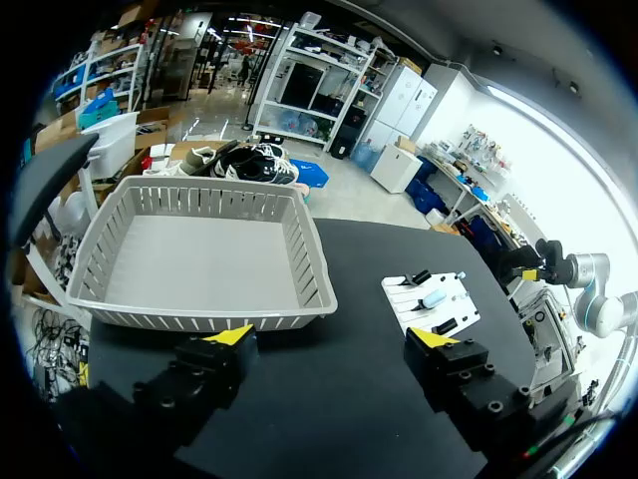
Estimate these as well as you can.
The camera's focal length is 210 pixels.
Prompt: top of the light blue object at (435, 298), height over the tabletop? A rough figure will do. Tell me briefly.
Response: It reaches 6 centimeters.

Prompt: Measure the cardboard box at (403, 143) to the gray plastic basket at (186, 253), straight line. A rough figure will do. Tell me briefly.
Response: Straight line: 303 centimeters.

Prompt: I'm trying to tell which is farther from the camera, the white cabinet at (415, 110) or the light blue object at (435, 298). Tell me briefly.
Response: The white cabinet is deeper.

